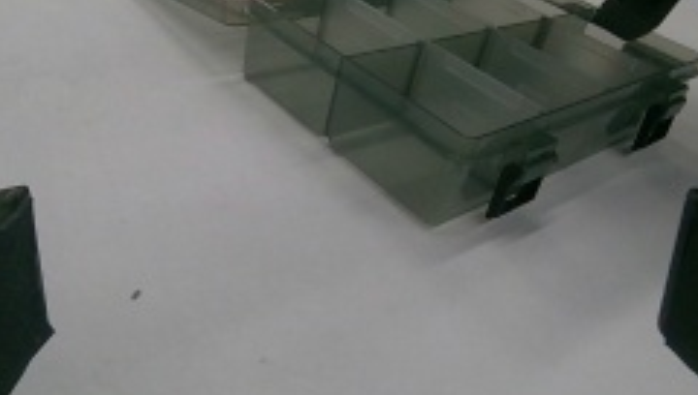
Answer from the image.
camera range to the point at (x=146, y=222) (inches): 8.3
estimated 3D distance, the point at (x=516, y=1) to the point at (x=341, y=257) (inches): 8.0
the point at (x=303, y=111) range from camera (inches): 10.8
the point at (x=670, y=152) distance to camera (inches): 13.6
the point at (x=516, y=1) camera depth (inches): 13.8
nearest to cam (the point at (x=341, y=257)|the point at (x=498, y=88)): point at (x=341, y=257)
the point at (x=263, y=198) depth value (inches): 9.2
